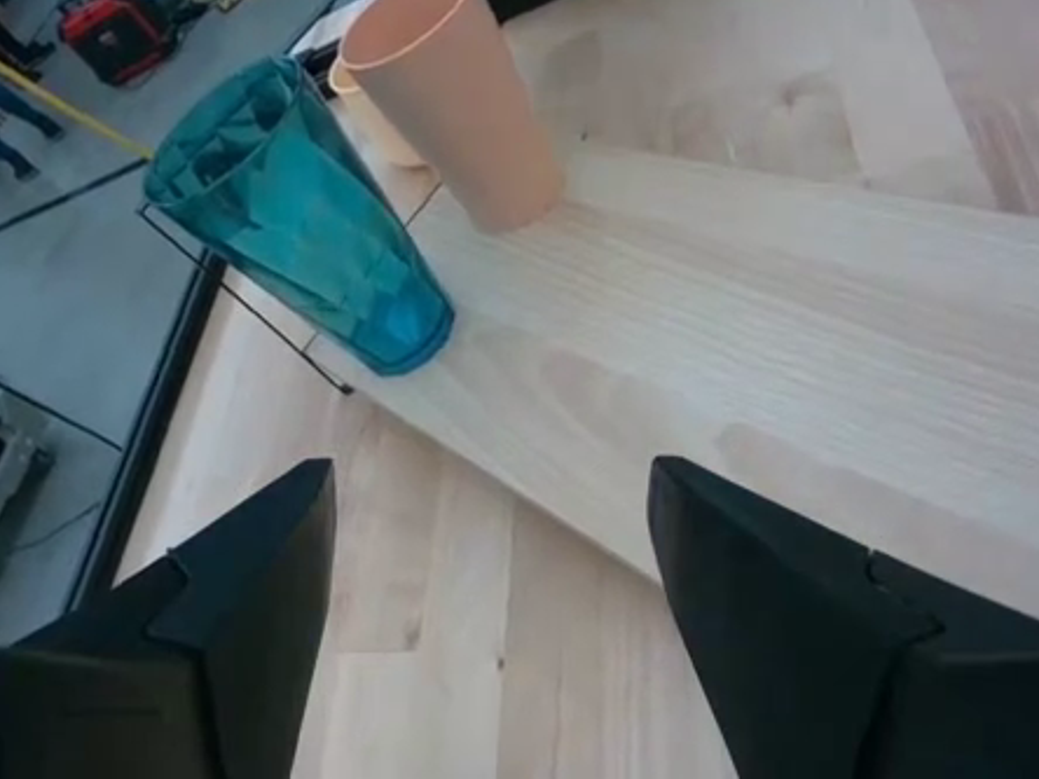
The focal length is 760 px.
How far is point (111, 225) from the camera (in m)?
2.999
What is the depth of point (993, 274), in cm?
28.0
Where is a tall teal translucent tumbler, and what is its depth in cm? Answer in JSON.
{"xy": [263, 183], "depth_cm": 30.5}
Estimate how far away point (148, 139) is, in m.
3.327
